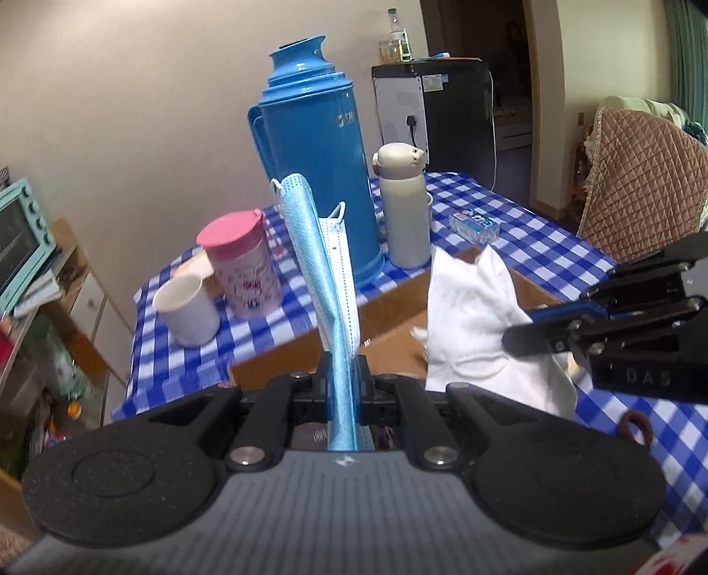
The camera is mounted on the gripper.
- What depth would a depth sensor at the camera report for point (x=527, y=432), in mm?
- 62 mm from the camera.
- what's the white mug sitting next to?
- It's next to the cup with the pink lid.
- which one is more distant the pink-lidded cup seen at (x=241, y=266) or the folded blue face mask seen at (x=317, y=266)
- The pink-lidded cup.
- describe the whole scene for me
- A black gripper is holding a light blue face mask over a table with a blue and white checkered cloth. A cardboard box, some drinkware and a big blue jug are on the table, and a second black gripper on the right has a white cloth or bag. Behind the table there's a small dark fridge, a doorway and a chair with a quilted cover.
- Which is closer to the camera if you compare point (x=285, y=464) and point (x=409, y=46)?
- Point (x=285, y=464) is nearer the lens.
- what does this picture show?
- Two black robot grippers working over a checkered table, one holding a blue face mask and the other a white cloth or bag.
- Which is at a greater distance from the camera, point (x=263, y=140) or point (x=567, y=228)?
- Point (x=567, y=228) is more distant.
